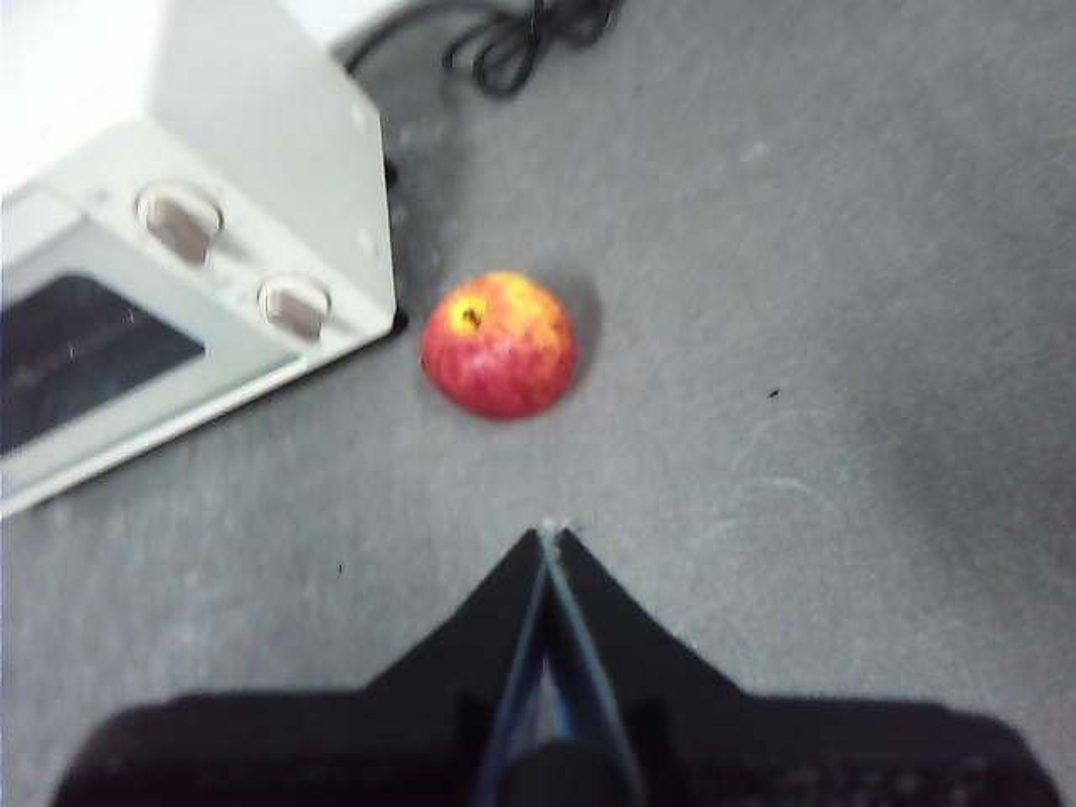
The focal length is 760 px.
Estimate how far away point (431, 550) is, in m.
0.395
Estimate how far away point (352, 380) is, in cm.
47.8
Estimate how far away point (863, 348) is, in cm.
33.9
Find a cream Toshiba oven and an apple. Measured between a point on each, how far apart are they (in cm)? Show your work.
Cream Toshiba oven: pixel (195, 217), depth: about 34.9 cm
Apple: pixel (498, 337), depth: about 36.4 cm
Difference across the image: about 14.7 cm
Depth difference = 36.4 - 34.9 = 1.5 cm
Total distance = sqrt(difference across the image^2 + depth difference^2) = sqrt(14.7^2 + 1.5^2) = 14.8 cm
